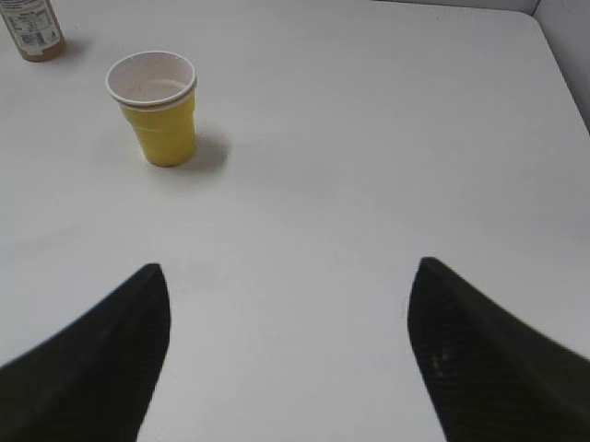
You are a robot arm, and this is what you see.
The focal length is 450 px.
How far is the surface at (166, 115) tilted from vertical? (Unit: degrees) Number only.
7
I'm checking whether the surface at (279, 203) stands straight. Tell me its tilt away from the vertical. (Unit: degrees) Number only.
90
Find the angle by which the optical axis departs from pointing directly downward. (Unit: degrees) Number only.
35
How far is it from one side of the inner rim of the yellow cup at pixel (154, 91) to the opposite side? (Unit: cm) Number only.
7
